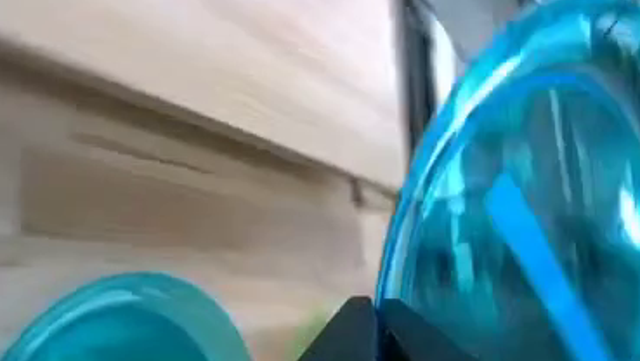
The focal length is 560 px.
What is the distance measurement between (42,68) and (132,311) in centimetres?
11.2

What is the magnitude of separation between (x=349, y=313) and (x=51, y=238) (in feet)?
0.58

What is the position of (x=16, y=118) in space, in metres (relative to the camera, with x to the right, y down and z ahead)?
(-0.120, -0.024, 0.226)

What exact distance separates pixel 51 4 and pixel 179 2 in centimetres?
7.3

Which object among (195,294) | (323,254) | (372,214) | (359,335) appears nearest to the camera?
(359,335)

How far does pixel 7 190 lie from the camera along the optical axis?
21.8 cm

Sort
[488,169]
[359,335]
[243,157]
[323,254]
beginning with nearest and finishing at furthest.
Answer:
[359,335]
[488,169]
[243,157]
[323,254]

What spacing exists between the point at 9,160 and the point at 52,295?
2.20 inches

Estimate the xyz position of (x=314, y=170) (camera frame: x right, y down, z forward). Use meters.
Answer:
(-0.004, -0.006, 0.409)

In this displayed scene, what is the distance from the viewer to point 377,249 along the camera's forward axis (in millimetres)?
478

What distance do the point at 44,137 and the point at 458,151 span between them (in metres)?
0.18

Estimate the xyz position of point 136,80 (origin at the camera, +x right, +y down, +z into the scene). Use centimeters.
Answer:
(-8.8, -4.7, 27.6)

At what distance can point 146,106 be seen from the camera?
11.20 inches

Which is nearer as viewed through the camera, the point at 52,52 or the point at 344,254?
the point at 52,52

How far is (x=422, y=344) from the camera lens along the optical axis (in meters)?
0.08

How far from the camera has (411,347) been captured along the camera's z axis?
3.10 inches

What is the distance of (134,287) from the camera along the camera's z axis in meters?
0.26

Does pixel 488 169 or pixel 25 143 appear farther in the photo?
pixel 25 143

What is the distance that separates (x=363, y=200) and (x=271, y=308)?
154mm

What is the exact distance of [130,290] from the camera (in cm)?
25.8

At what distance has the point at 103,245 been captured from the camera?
0.818 ft

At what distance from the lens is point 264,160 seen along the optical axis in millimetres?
360

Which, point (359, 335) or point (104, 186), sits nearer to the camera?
point (359, 335)
